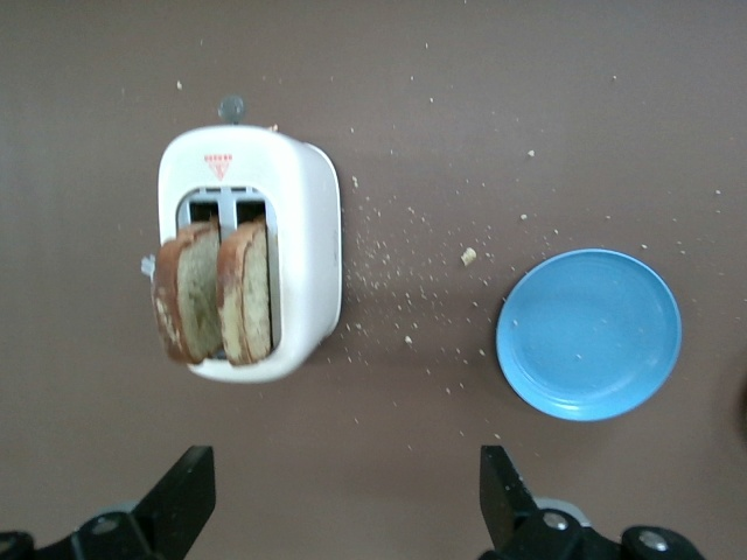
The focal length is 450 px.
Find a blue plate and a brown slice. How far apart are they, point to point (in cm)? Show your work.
Blue plate: at (590, 337), depth ≈ 51.7 cm
Brown slice: at (184, 274), depth ≈ 33.2 cm
Difference in the image plane ≈ 39.2 cm
Depth difference = 51.7 - 33.2 = 18.5 cm
Total distance = √(difference in the image plane² + depth difference²) = √(39.2² + 18.5²) = 43.3 cm
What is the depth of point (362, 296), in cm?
54.2
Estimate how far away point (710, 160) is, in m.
0.479
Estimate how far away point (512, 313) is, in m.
0.514
